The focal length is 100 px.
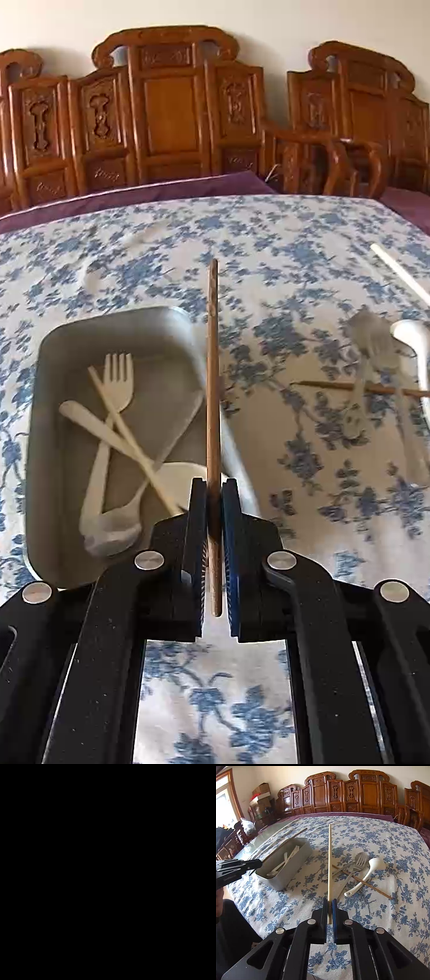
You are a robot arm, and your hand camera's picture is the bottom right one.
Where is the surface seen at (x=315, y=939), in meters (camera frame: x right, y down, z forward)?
(-0.006, 0.049, 0.064)

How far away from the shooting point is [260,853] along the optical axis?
0.494m

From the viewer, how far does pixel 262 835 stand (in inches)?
31.64

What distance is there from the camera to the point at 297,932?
64mm

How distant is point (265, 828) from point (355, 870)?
1.791 metres

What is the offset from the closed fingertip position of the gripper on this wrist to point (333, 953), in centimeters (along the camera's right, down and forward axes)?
(0.8, 10.8, 1.8)

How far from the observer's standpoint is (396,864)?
0.260m

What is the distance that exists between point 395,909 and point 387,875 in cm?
10.4

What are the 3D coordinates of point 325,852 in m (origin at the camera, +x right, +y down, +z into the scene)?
(0.007, -0.074, 0.361)

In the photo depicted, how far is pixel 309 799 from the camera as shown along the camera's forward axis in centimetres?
126.7

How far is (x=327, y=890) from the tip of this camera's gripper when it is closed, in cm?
12.6

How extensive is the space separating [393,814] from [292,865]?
4.202ft

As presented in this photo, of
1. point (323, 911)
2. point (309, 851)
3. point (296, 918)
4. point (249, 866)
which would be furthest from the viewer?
point (309, 851)

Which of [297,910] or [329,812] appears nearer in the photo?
[297,910]

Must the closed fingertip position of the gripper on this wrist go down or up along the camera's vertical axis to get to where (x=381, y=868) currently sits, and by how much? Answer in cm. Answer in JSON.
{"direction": "up", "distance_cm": 5.6}

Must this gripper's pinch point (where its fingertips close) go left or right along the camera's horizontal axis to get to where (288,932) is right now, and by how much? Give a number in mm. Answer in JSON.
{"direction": "left", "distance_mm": 39}

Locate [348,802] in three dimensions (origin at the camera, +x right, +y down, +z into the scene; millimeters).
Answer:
(306, -917, 1062)

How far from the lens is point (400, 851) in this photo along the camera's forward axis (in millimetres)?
295

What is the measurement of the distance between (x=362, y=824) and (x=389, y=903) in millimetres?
474

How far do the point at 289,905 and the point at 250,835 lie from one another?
1.933m

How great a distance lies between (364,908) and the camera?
19.6cm

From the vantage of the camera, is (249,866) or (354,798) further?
(354,798)

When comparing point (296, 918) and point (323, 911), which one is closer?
point (323, 911)

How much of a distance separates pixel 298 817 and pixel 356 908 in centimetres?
151.7

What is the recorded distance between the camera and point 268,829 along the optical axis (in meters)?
0.870

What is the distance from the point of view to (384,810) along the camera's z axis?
2.908 ft

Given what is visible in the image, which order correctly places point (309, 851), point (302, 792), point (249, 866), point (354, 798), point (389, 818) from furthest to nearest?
point (302, 792)
point (354, 798)
point (389, 818)
point (309, 851)
point (249, 866)
